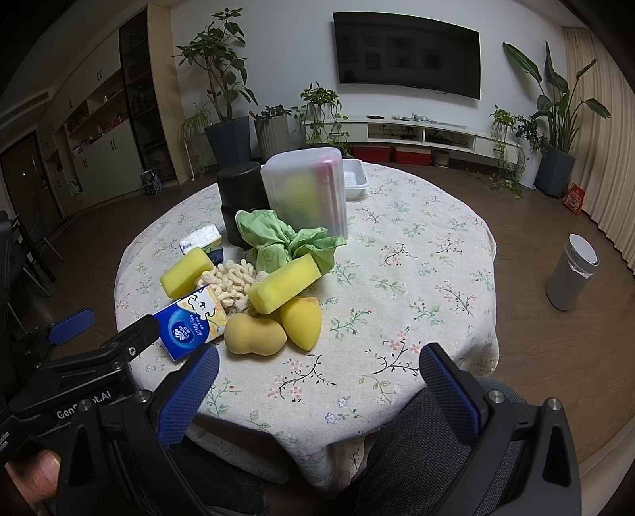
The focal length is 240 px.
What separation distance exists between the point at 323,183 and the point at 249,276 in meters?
0.141

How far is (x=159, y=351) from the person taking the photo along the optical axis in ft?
0.739

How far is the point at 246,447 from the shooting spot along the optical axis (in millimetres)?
306

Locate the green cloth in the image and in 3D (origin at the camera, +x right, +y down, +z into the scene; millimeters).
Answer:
[277,238], at (-45, -41, 265)

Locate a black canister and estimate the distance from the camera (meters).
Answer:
(239, 199), 0.318 meters

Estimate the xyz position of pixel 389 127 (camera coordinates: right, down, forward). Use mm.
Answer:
(654, -1349, 1857)

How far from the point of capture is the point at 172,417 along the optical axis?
0.062 meters

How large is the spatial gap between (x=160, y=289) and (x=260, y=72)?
7.530ft

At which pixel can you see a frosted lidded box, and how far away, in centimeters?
[305, 193], 29.1 centimeters

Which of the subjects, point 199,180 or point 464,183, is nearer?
point 464,183

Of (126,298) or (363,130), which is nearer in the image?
(126,298)

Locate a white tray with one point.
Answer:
(360, 178)

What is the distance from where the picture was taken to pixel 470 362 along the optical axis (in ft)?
0.788

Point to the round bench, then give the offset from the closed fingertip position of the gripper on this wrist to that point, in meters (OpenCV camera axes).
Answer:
(417, 253), offset (0.136, -0.067, 0.188)

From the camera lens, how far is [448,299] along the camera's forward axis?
0.824 feet

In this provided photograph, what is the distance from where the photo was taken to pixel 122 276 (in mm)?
334

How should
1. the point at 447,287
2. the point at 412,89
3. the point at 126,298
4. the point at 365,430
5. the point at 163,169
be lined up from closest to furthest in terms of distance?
the point at 365,430
the point at 447,287
the point at 126,298
the point at 412,89
the point at 163,169

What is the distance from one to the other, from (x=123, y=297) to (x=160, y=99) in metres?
2.531

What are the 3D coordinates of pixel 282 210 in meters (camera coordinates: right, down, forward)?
(-0.047, -0.085, 0.311)

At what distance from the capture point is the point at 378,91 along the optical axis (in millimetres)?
1676

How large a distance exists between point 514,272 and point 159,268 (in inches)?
53.25

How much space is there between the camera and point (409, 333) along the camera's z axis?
0.225m
